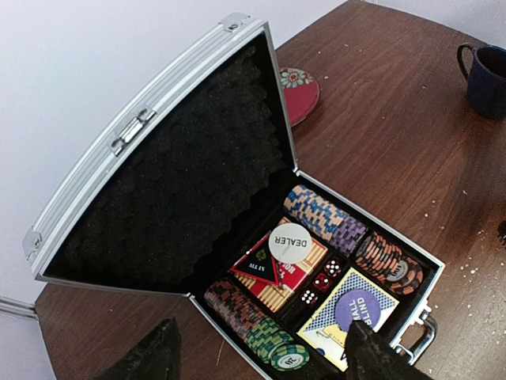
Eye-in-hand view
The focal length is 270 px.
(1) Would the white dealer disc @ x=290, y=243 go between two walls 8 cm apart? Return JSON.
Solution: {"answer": true}
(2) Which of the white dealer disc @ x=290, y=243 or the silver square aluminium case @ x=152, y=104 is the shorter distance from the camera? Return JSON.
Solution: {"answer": "silver square aluminium case"}
